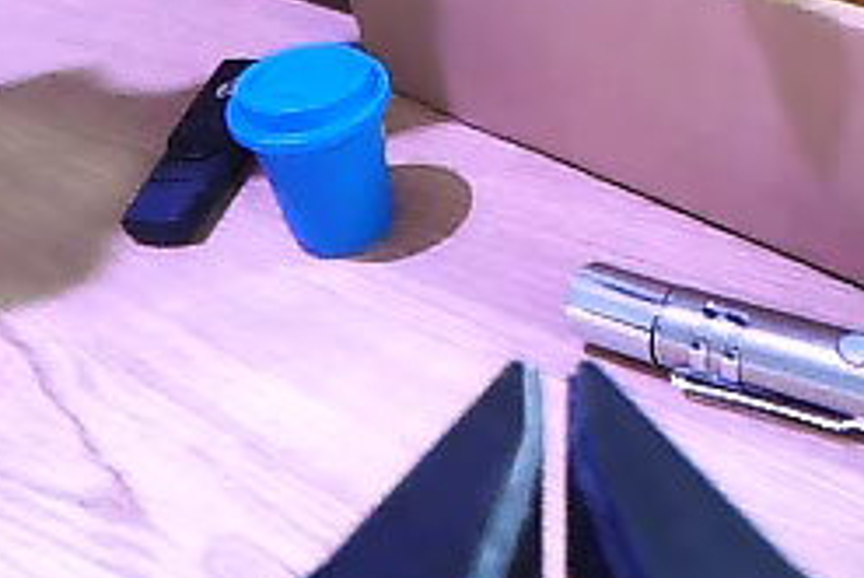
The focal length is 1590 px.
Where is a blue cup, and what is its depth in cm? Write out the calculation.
Location: (306, 106)
Endpoints: (308, 47), (313, 253)
Span in pixels = √((313 - 308)² + (253 - 47)²) = 206 px
Actual span ≈ 4.8 cm
Distance = focal length · actual span / span in pixels = 1590 · 4.8 / 206 = 37.0 cm
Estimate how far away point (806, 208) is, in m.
0.333
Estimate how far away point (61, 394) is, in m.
0.350
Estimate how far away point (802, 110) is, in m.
0.317
